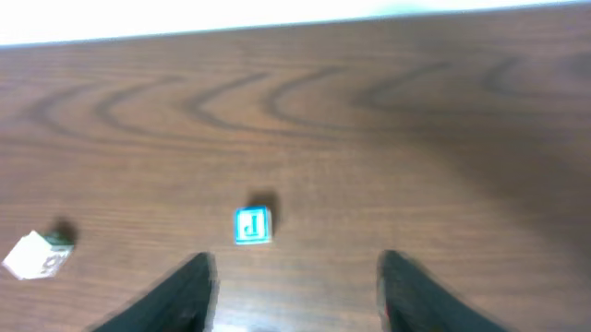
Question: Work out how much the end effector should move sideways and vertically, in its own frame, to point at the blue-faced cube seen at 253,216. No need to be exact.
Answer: To center the blue-faced cube seen at 253,216 on the tool axis, the gripper moves 1 inch left and 4 inches down.

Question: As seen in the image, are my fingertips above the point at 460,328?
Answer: Yes.

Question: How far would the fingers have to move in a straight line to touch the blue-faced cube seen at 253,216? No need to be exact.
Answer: The distance separating the blue-faced cube seen at 253,216 from the fingertips is 7 inches.

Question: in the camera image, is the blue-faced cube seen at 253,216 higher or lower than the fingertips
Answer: In the camera image, the blue-faced cube seen at 253,216 appears higher than the fingertips.

